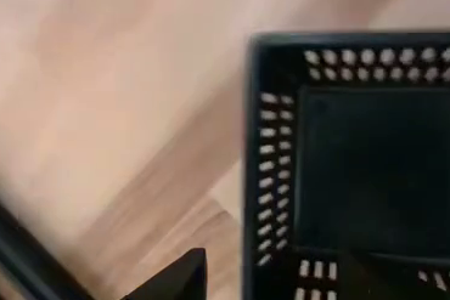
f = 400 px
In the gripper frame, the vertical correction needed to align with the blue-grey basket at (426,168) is 0.5 cm up.
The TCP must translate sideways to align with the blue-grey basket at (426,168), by 8.0 cm right.
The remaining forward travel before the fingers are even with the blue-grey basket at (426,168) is 8.3 cm.
